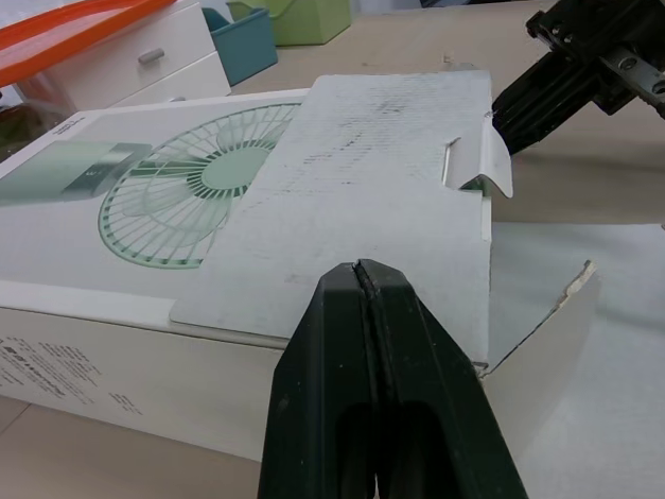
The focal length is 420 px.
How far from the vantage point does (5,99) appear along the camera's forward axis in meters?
0.402

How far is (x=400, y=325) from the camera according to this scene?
68 millimetres

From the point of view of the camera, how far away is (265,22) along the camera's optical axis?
0.518 metres

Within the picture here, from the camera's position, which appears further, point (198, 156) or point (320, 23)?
point (320, 23)

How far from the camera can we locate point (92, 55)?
365mm

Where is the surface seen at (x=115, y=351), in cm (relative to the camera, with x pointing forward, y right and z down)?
(12.8, -6.7, 3.2)

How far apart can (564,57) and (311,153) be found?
0.466ft

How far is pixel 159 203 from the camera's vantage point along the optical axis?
0.514 feet

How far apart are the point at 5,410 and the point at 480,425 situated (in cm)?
23.9

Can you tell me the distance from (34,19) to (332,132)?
1.550 feet

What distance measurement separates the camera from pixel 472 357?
84mm

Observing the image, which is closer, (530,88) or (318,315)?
(318,315)

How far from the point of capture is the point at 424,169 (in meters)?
0.136

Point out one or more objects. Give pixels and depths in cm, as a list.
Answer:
- cardboard fan box (70, 325): 12.4 cm

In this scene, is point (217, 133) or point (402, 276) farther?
point (217, 133)

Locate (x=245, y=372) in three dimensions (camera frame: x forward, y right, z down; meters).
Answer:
(0.113, -0.023, 0.033)

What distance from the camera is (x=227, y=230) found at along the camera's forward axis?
0.132 metres

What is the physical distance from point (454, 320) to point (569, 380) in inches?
3.89
